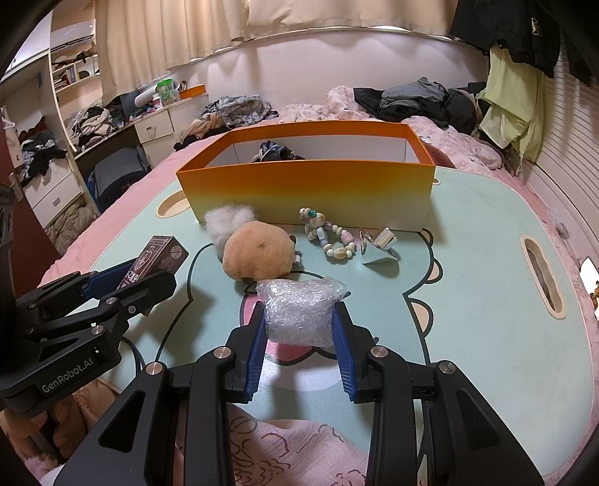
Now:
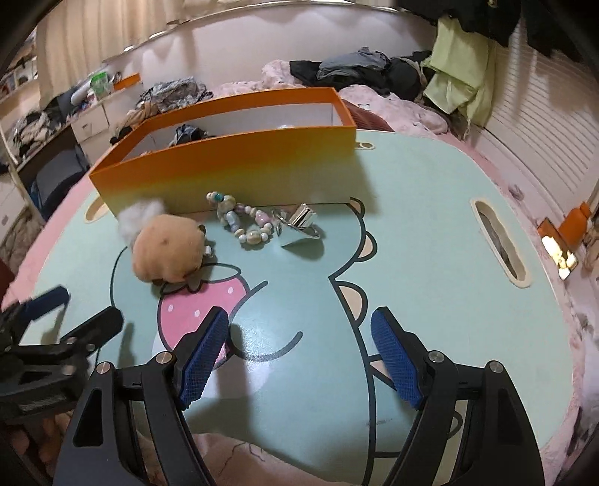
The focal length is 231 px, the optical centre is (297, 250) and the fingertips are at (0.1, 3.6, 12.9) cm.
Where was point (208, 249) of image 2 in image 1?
[298, 258]
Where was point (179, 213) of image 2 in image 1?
[264, 223]
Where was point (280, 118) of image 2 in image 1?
[358, 148]
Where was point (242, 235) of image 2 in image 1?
[330, 249]
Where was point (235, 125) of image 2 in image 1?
[315, 149]
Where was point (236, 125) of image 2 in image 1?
[316, 149]
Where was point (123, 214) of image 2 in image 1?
[211, 214]
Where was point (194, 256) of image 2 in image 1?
[287, 262]
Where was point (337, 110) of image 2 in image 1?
[412, 147]
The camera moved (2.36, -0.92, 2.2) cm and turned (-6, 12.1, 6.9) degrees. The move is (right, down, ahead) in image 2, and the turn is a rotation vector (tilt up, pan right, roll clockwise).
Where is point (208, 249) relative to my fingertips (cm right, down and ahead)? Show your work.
Same point in image 1: (298, 258)
Lens distortion: too large to triangulate
Depth by eye ≈ 14.9 cm
Right of the camera ≈ -6.1 cm
Down from the camera ≈ -0.1 cm
From the fingertips = (right, down, depth) - fingertips = (-6.1, -0.1, 14.9) - (0.1, 3.6, 12.9) = (-6.2, -3.7, 2.0) cm
If I closed now, would that point be between the fingertips? no
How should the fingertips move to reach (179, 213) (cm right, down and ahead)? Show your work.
Same point in image 1: (264, 223)
Lens distortion: too large to triangulate
Depth by eye ≈ 18.6 cm
Right of the camera ≈ -10.6 cm
Down from the camera ≈ -3.3 cm
From the fingertips = (right, down, depth) - fingertips = (-10.6, -3.3, 18.6) - (0.1, 3.6, 12.9) = (-10.7, -6.9, 5.7) cm
If I closed now, would that point be between the fingertips? no
